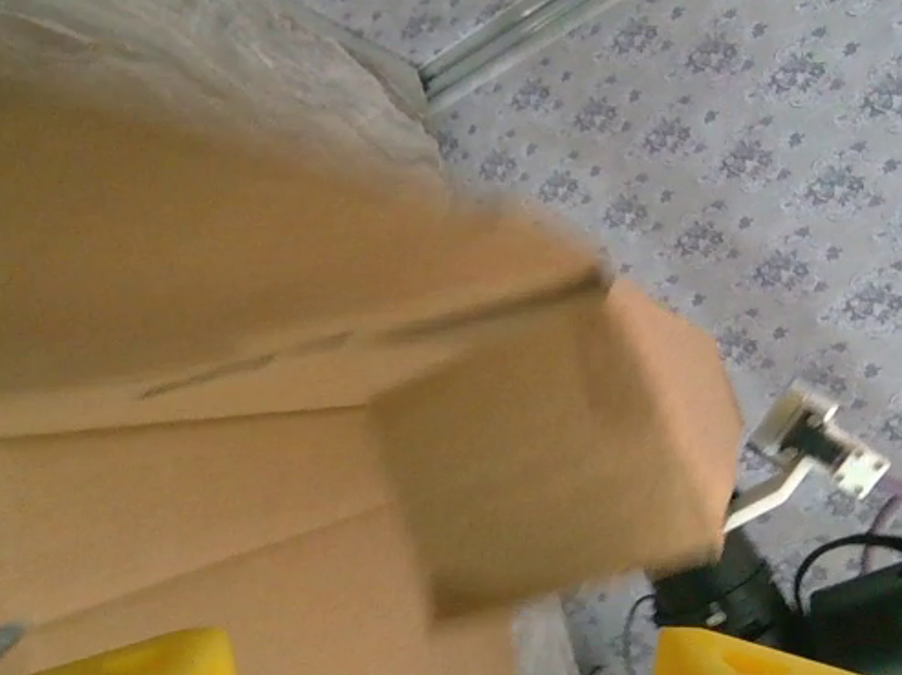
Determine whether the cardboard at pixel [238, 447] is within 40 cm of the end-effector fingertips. yes
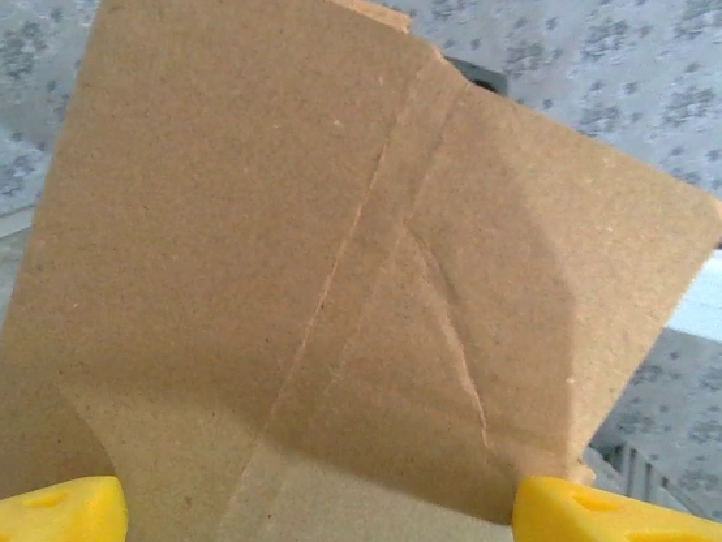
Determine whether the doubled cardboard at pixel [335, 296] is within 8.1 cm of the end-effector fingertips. yes
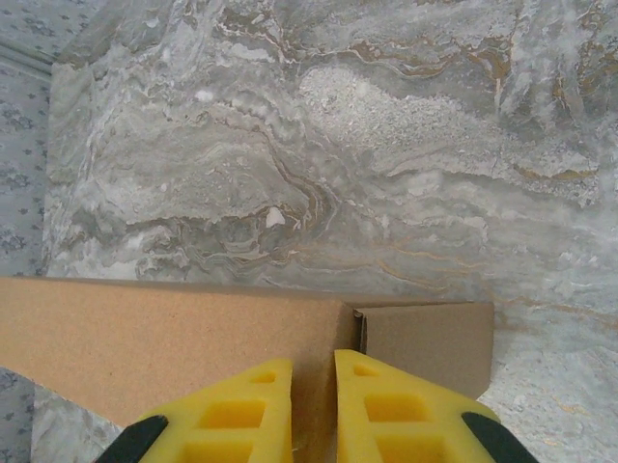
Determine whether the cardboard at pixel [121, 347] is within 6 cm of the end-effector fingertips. no
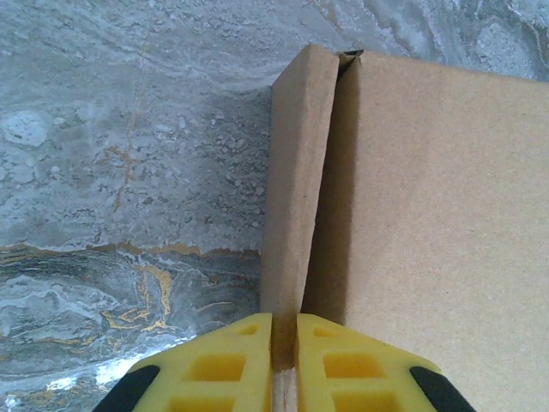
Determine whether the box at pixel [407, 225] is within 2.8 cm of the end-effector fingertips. no
